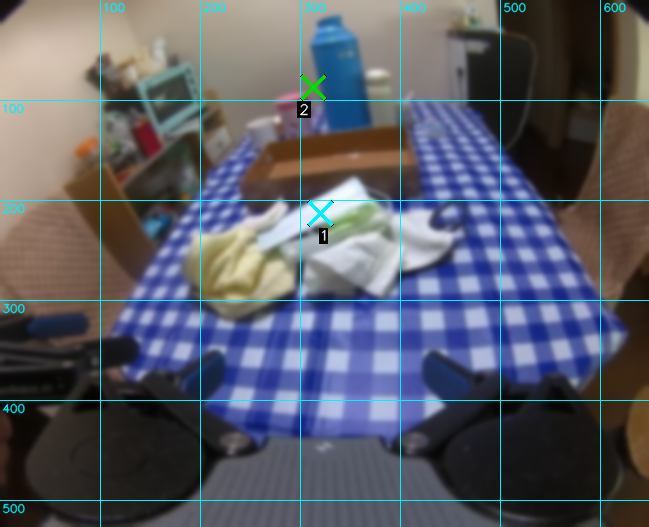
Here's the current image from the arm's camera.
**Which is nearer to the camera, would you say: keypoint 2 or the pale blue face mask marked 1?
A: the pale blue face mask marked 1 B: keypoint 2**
A: the pale blue face mask marked 1

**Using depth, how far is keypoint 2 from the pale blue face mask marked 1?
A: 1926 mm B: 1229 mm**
B: 1229 mm

